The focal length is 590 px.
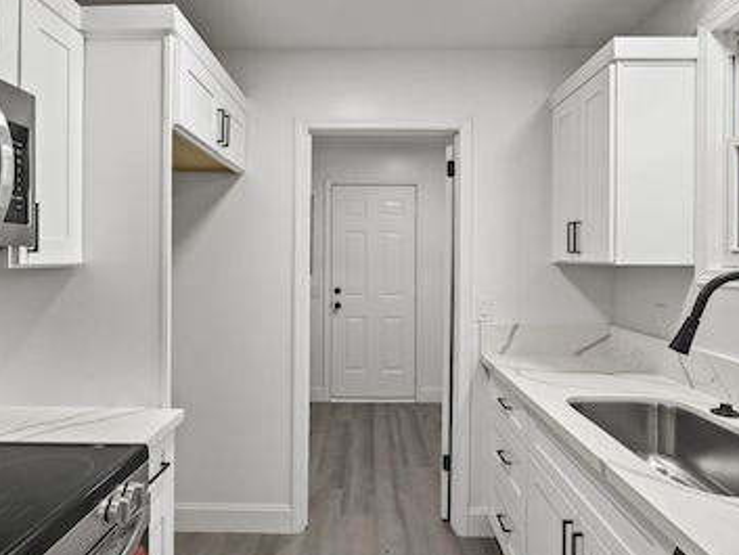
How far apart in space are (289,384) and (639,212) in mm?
1805

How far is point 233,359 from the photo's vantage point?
3022 millimetres

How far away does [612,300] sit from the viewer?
9.82 feet

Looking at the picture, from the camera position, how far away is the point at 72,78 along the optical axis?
1.78 metres

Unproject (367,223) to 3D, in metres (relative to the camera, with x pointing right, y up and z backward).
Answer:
(-0.02, 0.52, -5.55)

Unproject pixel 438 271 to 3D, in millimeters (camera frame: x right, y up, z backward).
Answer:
(649, 64, -5611)

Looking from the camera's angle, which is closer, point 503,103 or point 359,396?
point 503,103

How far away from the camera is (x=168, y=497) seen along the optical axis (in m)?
1.85

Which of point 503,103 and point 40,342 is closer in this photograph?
point 40,342

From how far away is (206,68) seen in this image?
2.19 meters

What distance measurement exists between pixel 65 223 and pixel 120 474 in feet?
2.60

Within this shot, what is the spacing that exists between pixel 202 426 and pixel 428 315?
9.74 ft

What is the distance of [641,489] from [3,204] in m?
1.51

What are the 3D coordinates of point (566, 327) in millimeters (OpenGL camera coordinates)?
(982, -249, -2980)

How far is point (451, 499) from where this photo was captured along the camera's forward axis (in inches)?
122

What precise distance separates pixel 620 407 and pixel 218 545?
1985 mm

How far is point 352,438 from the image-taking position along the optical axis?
456cm

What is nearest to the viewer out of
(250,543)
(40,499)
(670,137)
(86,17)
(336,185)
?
(40,499)

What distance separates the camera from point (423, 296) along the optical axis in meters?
5.60

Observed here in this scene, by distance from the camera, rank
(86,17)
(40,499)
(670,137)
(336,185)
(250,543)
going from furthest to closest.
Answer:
(336,185) > (250,543) > (670,137) > (86,17) > (40,499)

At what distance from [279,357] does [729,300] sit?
1979 mm

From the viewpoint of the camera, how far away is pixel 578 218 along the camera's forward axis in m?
2.58

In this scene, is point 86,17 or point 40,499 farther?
point 86,17
